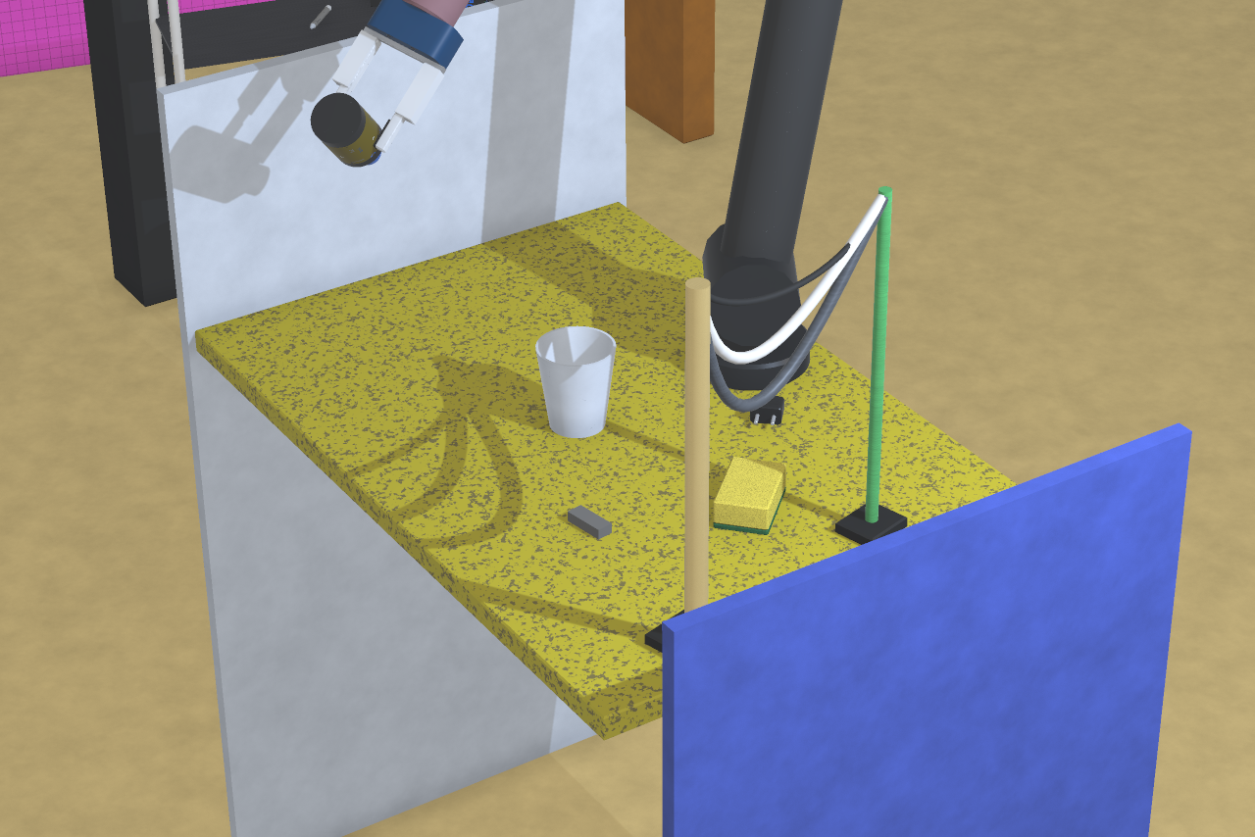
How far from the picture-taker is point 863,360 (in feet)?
17.048

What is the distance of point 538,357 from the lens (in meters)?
3.330

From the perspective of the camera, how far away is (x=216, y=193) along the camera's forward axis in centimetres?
351.5

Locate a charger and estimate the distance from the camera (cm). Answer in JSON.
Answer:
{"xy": [769, 412], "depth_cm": 338.2}

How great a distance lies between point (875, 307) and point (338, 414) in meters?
0.701

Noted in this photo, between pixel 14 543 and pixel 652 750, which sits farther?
pixel 14 543

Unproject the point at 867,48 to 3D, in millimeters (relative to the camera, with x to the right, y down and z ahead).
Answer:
(511, -789, 6312)

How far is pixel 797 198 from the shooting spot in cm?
337.0

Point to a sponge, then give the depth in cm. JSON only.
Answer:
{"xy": [749, 496], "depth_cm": 319.8}

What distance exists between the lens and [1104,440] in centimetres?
496.4

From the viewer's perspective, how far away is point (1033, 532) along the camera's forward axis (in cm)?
294.0

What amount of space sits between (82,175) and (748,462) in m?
2.890

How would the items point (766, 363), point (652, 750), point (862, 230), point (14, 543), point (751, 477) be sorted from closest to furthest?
point (862, 230) < point (751, 477) < point (766, 363) < point (652, 750) < point (14, 543)

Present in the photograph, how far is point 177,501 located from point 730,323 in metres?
1.666

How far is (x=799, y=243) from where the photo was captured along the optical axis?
5.567 metres

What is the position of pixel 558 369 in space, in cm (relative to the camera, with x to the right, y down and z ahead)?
(-7.7, -5.5, 331.1)

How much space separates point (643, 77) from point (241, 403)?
2.456m

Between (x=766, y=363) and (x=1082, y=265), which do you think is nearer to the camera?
(x=766, y=363)

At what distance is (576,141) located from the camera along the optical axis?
3782 millimetres
